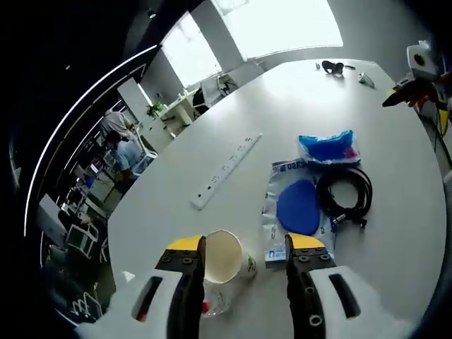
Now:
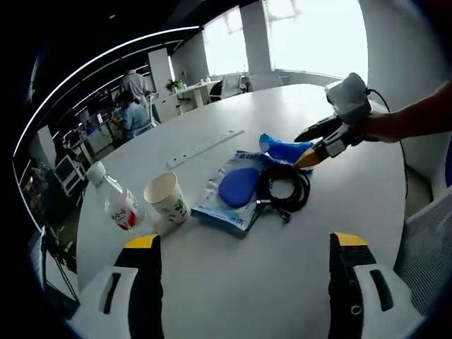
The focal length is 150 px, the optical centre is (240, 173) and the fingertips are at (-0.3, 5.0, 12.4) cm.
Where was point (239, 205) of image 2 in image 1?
[312, 232]
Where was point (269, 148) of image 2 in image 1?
[309, 150]
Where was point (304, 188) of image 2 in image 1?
[367, 184]
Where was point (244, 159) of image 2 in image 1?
[287, 172]
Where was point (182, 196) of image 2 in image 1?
[245, 249]
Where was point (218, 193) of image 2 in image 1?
[280, 225]
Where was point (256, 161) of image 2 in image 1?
[300, 169]
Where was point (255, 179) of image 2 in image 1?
[313, 193]
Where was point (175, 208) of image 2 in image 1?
[248, 270]
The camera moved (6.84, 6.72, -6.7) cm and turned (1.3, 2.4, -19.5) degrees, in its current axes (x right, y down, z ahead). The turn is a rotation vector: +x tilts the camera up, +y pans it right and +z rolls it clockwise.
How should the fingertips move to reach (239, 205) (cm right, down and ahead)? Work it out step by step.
Same point in image 1: (312, 232)
Lens distortion: too large to triangulate
Depth by eye ≈ 26.8 cm
Right of the camera = (x − centre x) × depth / focal length = (239 − 240) × 26.8 / 150 = -0.2 cm
Down from the camera = (y − centre y) × depth / focal length = (205 − 173) × 26.8 / 150 = 5.7 cm
From the fingertips = (right, down, depth) − fingertips = (-0.2, 5.7, 26.8) − (-0.3, 5.0, 12.4) = (0.1, 0.7, 14.4) cm
If I closed now, would that point be between the fingertips? no
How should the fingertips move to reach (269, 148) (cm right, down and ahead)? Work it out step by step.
Same point in image 1: (309, 150)
Lens distortion: too large to triangulate
Depth by eye ≈ 34.6 cm
Right of the camera ≈ 6.8 cm
Down from the camera ≈ -5.9 cm
From the fingertips = (right, down, depth) − fingertips = (6.8, -5.9, 34.6) − (-0.3, 5.0, 12.4) = (7.1, -10.9, 22.2) cm
If I closed now, would that point be between the fingertips? no
